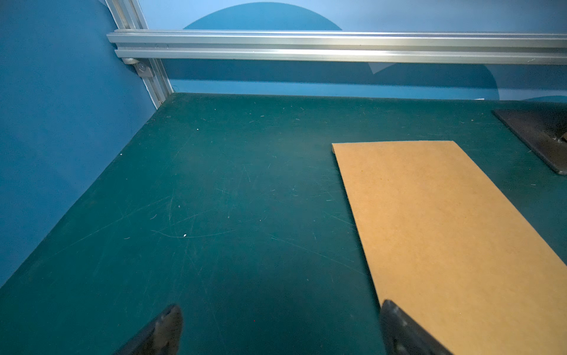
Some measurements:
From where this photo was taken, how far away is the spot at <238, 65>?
Somewhere near 36.2 cm.
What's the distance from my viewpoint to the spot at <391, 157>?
Roughly 25.5 cm from the viewpoint.
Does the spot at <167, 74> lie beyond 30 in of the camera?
Nope
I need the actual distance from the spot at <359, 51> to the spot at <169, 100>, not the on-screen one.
Estimated: 33.2 cm.
